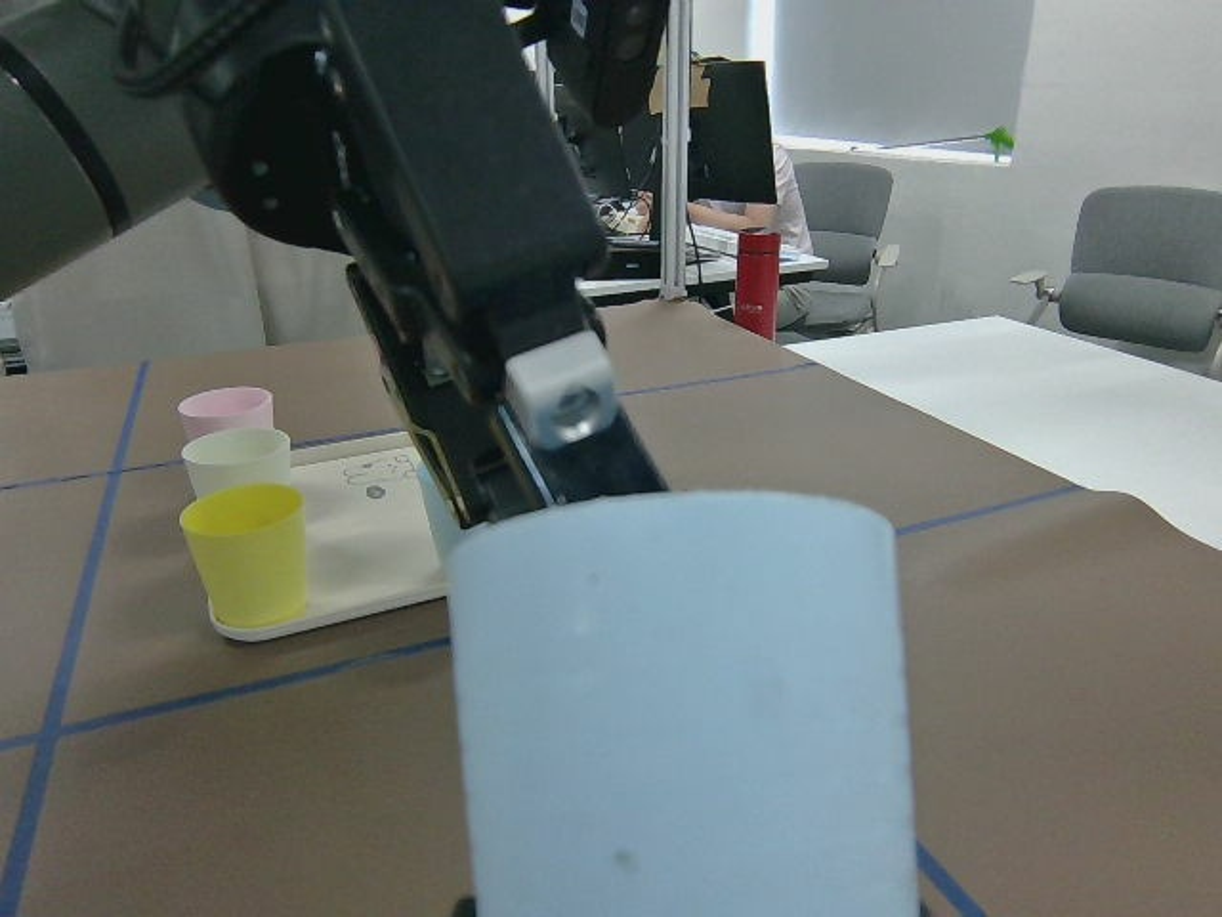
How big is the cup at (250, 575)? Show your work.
Physical size ≈ 9.5 cm
Opposite edges: (238, 488), (257, 625)
Size in pixels = √((257 − 238)² + (625 − 488)²) = 138 px
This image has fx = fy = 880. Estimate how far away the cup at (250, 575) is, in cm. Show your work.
Distance from the camera = focal length × physical size ÷ size in pixels = 880 × 9.5 ÷ 138 = 60.6 cm
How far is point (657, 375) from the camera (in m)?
1.098
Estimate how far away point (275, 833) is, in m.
0.437
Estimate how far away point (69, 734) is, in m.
0.507
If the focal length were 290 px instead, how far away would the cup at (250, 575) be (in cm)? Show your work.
Distance from the camera = focal length × physical size ÷ size in pixels = 290 × 9.5 ÷ 138 = 20.0 cm
